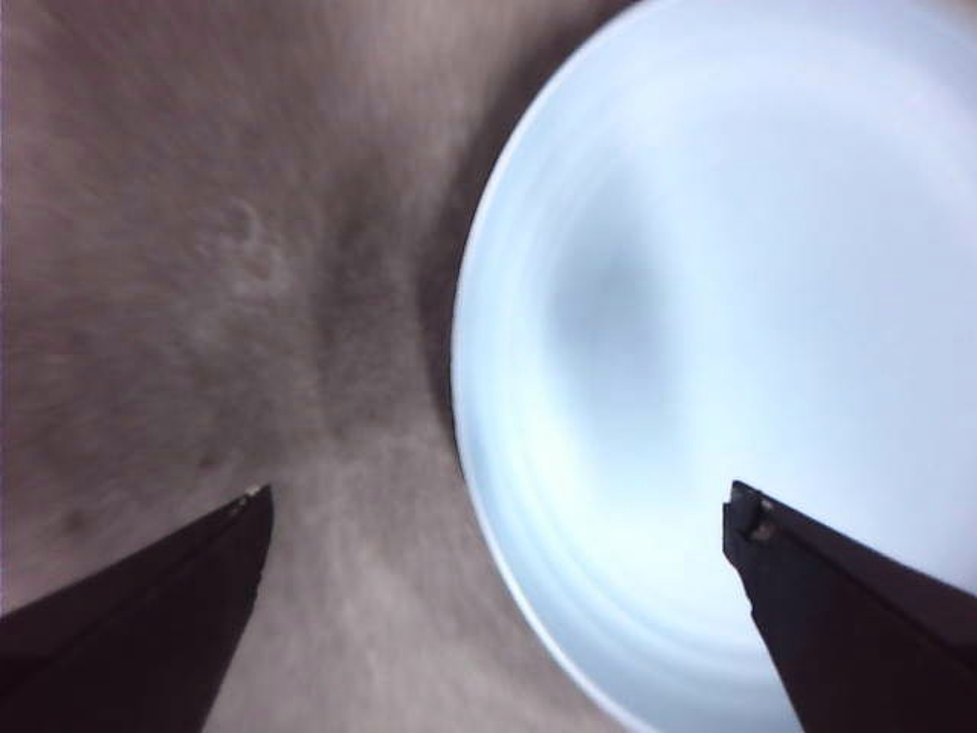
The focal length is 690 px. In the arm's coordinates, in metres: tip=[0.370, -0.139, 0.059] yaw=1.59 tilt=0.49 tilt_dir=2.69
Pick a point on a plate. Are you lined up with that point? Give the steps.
Plate: at (718, 289)
Spot straight below the gripper: (476, 495)
Error right in the picture ~ 0.073 m
Error up in the picture ~ 0.053 m
Picture right, in the arm's axes = (cos(yaw), sin(yaw)) = (cos(1.59), sin(1.59)) = (-0.019, 1.000)
Picture up, in the arm's axes = (-sin(yaw), cos(yaw)) = (-1.000, -0.019)
Move = error right * picture right + error up * picture up = 0.073 * (-0.019, 1.000) + 0.053 * (-1.000, -0.019) = (-0.054, 0.072) m
Target = tip + move = (0.370, -0.139) + (-0.054, 0.072) = (0.316, -0.067) m
Length of the move = sqrt((-0.054)**2 + 0.072**2) = 0.090 m
Lined up (within 0.02 m)? 0.090 >= 0.02, so no
